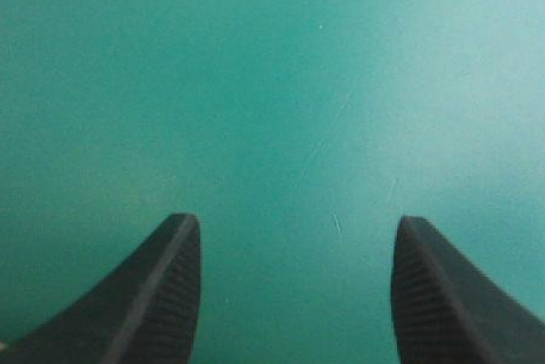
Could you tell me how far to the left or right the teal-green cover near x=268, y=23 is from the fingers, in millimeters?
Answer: 13 mm to the left
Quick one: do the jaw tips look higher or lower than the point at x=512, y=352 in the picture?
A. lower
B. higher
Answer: B. higher
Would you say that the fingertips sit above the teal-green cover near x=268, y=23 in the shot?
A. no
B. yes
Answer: A. no
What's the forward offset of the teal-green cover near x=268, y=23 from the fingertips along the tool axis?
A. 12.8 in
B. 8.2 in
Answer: B. 8.2 in
